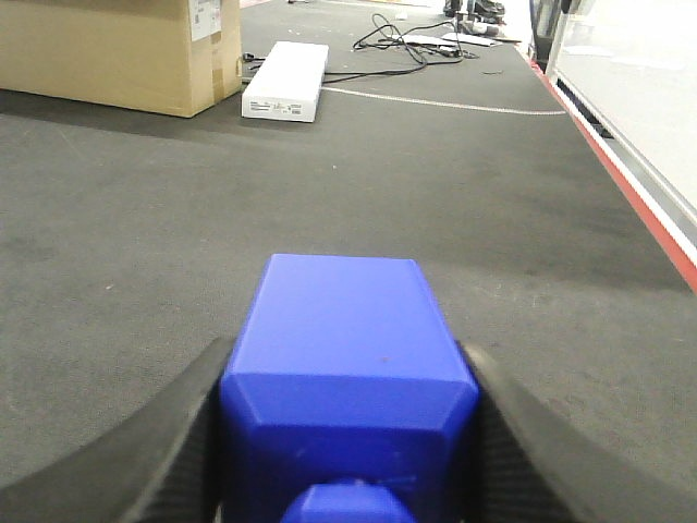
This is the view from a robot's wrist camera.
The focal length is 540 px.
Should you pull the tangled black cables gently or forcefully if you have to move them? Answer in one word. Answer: Gently
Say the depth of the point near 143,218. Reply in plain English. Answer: The point near 143,218 appears at a camera distance of 65.0 centimetres.
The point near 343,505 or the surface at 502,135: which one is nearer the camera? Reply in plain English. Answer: Depth-wise, of the point near 343,505 and the surface at 502,135, the nearer is the point near 343,505.
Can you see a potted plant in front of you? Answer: No, there is no potted plant in view.
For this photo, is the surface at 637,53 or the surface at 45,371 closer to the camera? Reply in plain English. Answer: In this photo, of the surface at 637,53 and the surface at 45,371, the one closer to the camera is the surface at 45,371.
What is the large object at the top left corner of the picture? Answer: A brown cardboard box
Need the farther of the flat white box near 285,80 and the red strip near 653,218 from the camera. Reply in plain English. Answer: Ranking the flat white box near 285,80 and the red strip near 653,218 by depth, the farther comes out as the flat white box.
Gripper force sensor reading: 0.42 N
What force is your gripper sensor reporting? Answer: My gripper force sensor is reporting 0.42 N.
